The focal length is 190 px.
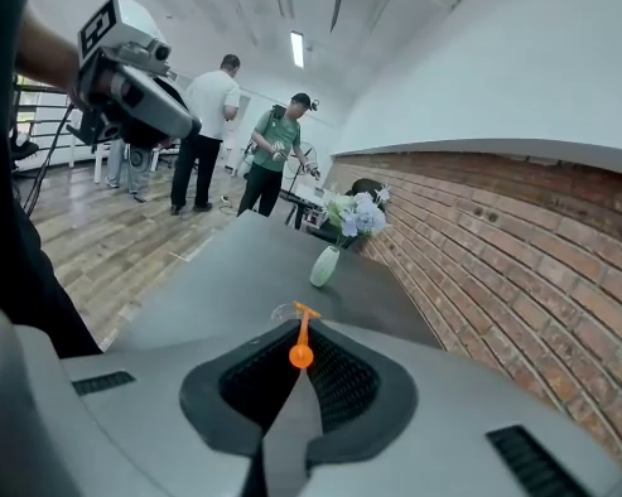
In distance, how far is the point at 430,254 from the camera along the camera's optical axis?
763 mm

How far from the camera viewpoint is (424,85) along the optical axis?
91.3 centimetres

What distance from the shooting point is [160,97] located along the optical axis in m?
0.110

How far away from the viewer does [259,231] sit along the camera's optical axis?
2.426ft

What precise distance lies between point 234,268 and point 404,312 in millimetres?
608

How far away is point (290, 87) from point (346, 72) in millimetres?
1406

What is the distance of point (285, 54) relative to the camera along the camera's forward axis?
10.292ft

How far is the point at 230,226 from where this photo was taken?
2.195 ft

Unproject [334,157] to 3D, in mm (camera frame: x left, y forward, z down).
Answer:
(-551, 3971, -2061)

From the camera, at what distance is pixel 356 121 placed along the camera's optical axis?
2.650 meters

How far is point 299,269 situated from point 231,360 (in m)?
0.561

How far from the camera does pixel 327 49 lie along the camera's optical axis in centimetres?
235.5

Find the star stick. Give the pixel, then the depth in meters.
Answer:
(302, 337), 0.105 meters

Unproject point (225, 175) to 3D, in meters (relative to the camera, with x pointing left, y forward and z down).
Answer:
(1.987, 3.946, -1.644)

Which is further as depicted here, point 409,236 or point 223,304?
point 409,236

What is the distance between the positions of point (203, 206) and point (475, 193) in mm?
2596

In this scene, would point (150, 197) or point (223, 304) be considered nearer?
point (223, 304)

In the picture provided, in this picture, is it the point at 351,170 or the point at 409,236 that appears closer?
the point at 409,236
